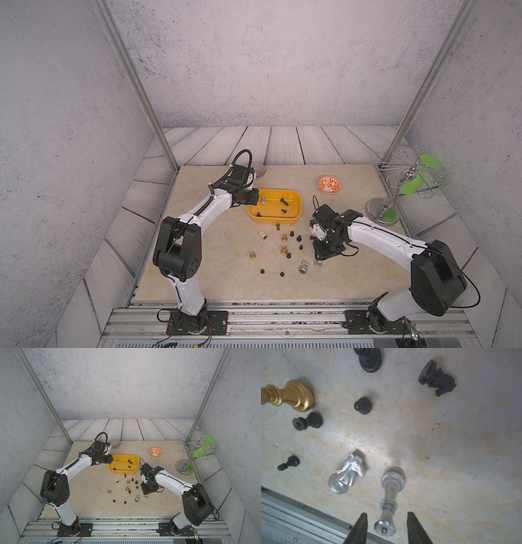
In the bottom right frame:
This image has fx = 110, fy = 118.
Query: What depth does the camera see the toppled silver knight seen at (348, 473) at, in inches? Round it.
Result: 5in.
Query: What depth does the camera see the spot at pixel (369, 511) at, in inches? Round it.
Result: 7in.
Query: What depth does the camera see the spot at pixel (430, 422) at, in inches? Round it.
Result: 5in.
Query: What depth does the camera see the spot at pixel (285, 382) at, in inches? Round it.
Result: 5in.
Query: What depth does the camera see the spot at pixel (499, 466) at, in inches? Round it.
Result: 5in.
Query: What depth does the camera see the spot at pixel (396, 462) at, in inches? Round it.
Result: 5in.
